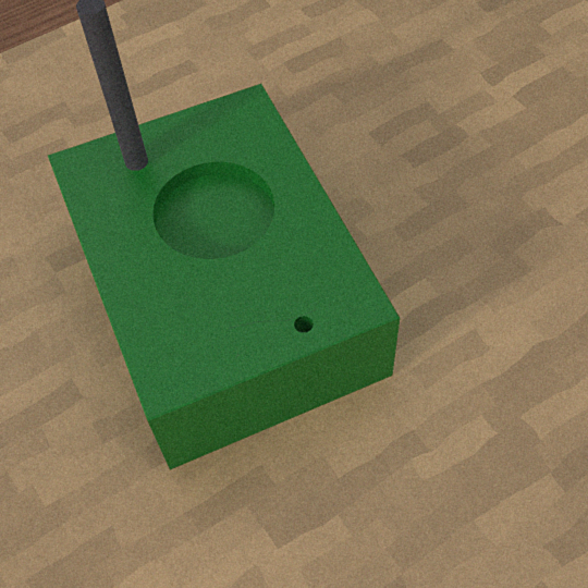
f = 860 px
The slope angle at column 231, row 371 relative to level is 0°.
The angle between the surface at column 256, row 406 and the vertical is 0°.
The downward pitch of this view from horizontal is 58°.
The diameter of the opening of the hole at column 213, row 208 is 4 cm.
